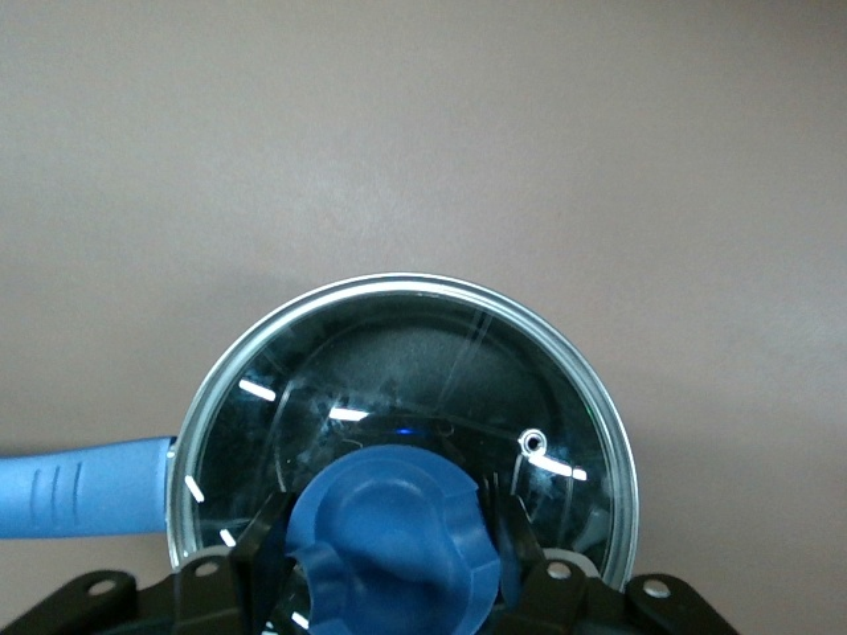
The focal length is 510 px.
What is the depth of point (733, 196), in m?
0.279
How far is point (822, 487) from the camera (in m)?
0.282
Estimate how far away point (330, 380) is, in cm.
18.3
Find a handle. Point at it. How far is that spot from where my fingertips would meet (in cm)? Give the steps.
Where the fingertips would meet: at (395, 517), depth ≈ 16.4 cm
Handle: at (103, 490), depth ≈ 20.1 cm
Forward = object depth - fingertip depth = 20.1 - 16.4 = 3.7 cm
Right of the fingertips ≈ -11.8 cm
Down from the fingertips ≈ 0.4 cm
Straight-line distance = √(forward² + right² + down²) = √(3.7² + (-11.8)² + 0.4²) = 12.4 cm
